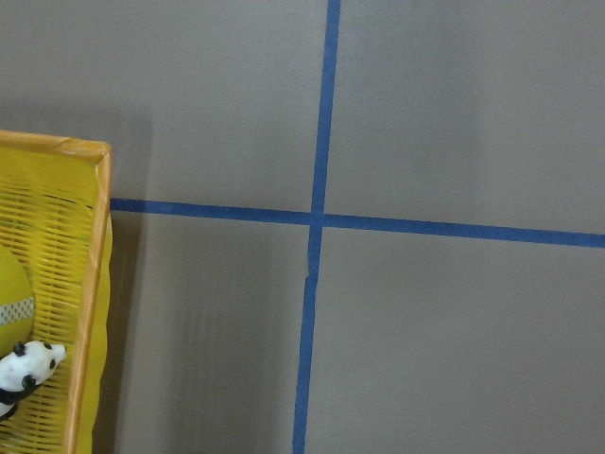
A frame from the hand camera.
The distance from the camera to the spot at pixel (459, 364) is 13.2 inches.
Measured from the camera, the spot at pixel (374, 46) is 13.6 inches away.
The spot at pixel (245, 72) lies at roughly 13.9 inches from the camera.
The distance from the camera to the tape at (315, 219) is 13.6 inches.
